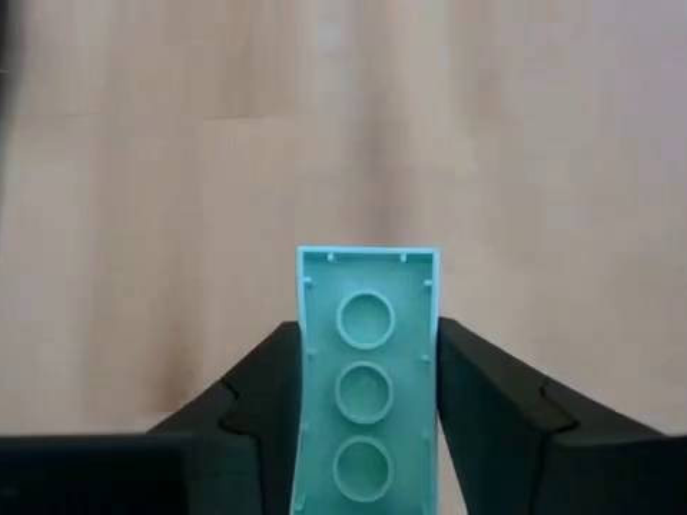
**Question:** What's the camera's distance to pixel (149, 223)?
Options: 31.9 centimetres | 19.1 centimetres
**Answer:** 19.1 centimetres

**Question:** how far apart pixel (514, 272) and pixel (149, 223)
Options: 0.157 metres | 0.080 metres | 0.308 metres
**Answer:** 0.157 metres

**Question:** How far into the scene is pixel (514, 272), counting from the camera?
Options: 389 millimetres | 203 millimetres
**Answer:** 203 millimetres

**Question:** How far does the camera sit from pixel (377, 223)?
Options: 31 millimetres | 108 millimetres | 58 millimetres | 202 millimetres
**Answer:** 202 millimetres

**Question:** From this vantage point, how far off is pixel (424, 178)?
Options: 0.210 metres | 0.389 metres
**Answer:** 0.210 metres

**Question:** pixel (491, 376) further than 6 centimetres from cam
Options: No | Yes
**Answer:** Yes

